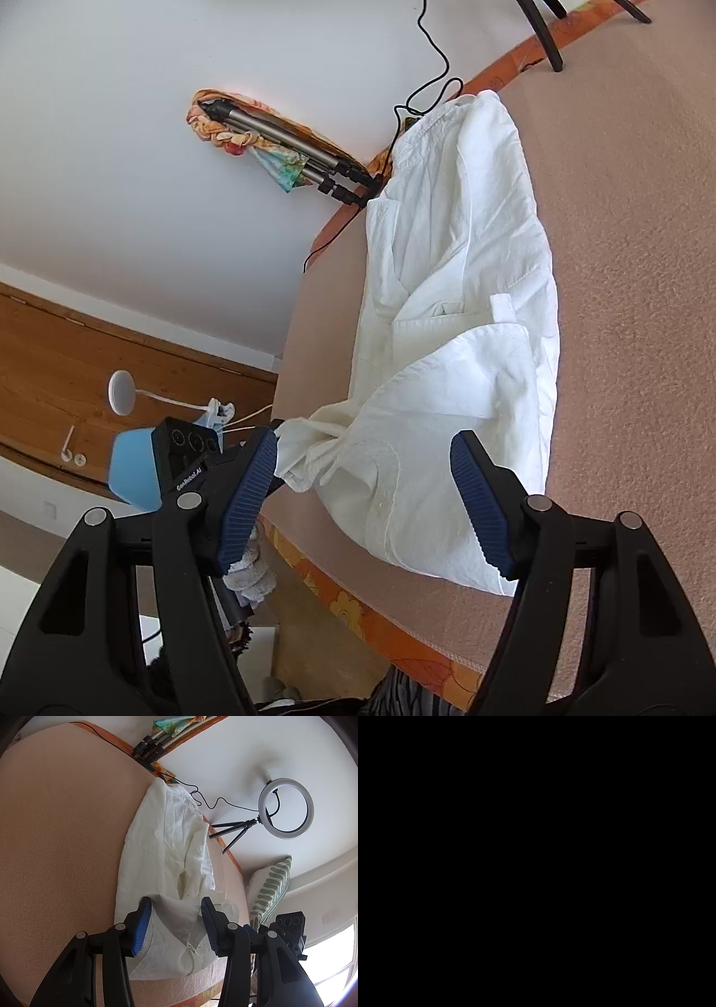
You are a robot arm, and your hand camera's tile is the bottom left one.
Of the two, the spot at column 65, row 820 and the striped pillow seen at column 271, row 888, the farther is the striped pillow seen at column 271, row 888.
Of the two, the spot at column 185, row 836 and the small tripod seen at column 238, row 827, the farther is the small tripod seen at column 238, row 827.
Of the two, the white garment seen at column 165, row 841 and the spot at column 220, row 885, the farther is the spot at column 220, row 885.
Of the two, the spot at column 244, row 933 and the spot at column 244, row 781, the farther is the spot at column 244, row 781.
